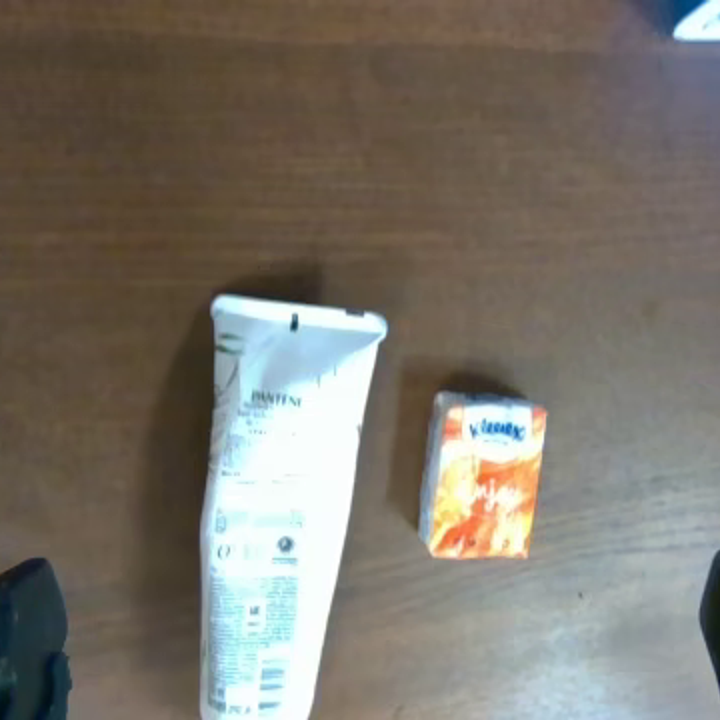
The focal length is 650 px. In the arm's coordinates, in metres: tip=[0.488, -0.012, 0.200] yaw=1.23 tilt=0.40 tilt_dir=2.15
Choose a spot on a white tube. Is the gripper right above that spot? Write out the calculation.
White tube: at (295, 349)
Spot straight below the gripper: (275, 384)
Error right in the image ≈ 0.009 m
Error up in the image ≈ 0.015 m
Image right, in the arm's axes = (cos(yaw), sin(yaw)) = (cos(1.23), sin(1.23)) = (0.334, 0.942)
Image up, in the arm's axes = (-sin(yaw), cos(yaw)) = (-0.942, 0.334)
Move = error right · image right + error up · image up = 0.009 · (0.334, 0.942) + 0.015 · (-0.942, 0.334) = (-0.011, 0.013) m
New position = tip + move = (0.488, -0.012) + (-0.011, 0.013) = (0.477, 0.001) m
Distance to move = √((-0.011)² + 0.013²) = 0.017 m
Lined up (within 0.02 m)? 0.017 < 0.02, so yes
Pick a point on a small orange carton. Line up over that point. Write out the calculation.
Small orange carton: at (487, 427)
Spot straight below the gripper: (275, 384)
Error right in the image ≈ 0.097 m
Error up in the image ≈ -0.024 m
Image right, in the arm's axes = (cos(yaw), sin(yaw)) = (cos(1.23), sin(1.23)) = (0.334, 0.942)
Image up, in the arm's axes = (-sin(yaw), cos(yaw)) = (-0.942, 0.334)
Move = error right · image right + error up · image up = 0.097 · (0.334, 0.942) + (-0.024) · (-0.942, 0.334) = (0.055, 0.083) m
New position = tip + move = (0.488, -0.012) + (0.055, 0.083) = (0.543, 0.071) m
Distance to move = √(0.055² + 0.083²) = 0.100 m
Lined up before moving (within 0.02 m)? 0.100 ≥ 0.02, so no
